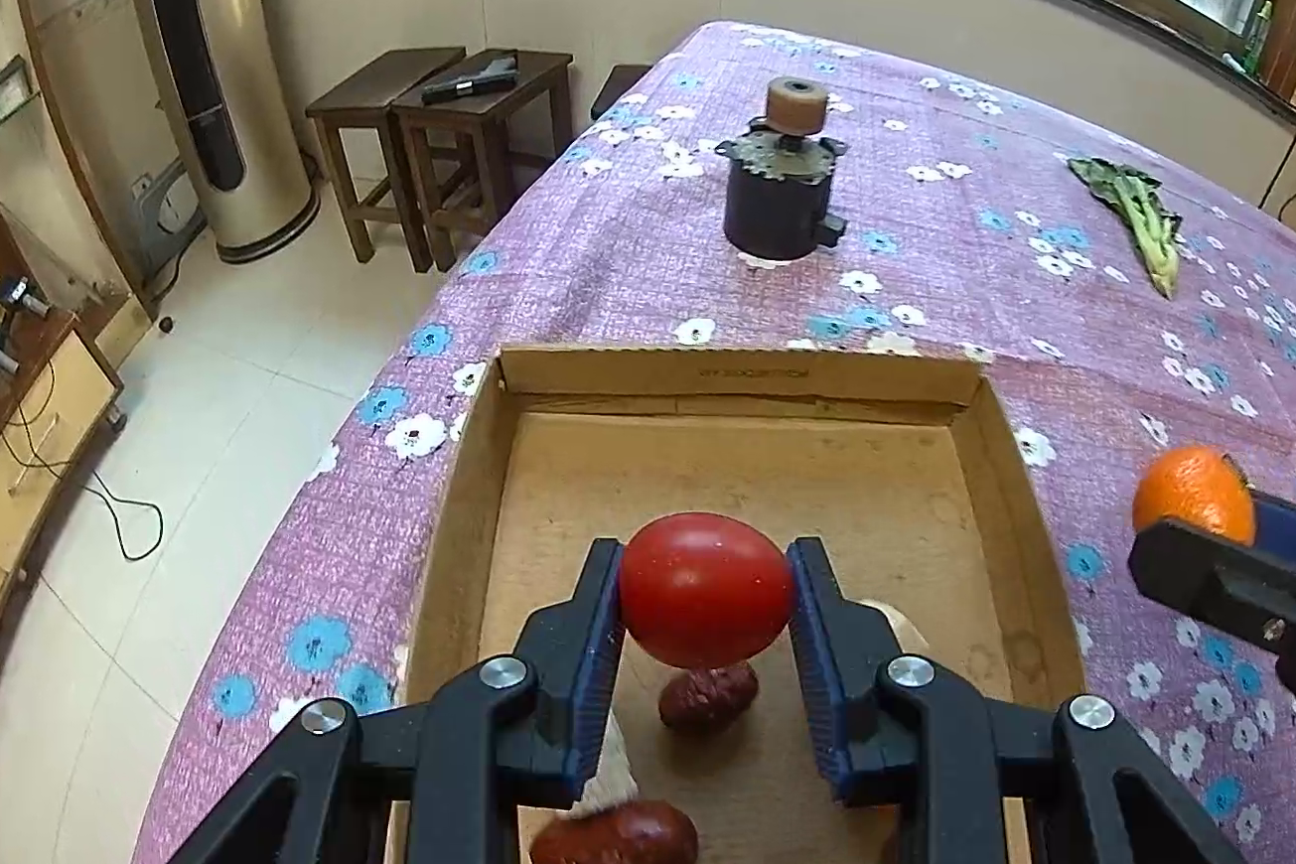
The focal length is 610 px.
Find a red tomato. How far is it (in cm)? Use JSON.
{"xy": [704, 588], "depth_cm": 9.2}
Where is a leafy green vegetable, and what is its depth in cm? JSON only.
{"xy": [1123, 189], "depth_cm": 37.5}
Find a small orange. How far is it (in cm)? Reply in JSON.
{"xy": [1212, 494], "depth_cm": 12.4}
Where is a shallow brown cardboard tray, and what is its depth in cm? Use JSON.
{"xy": [886, 458], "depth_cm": 22.8}
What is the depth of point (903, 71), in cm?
50.1
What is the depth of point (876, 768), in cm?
6.3
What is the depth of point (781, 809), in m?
0.146
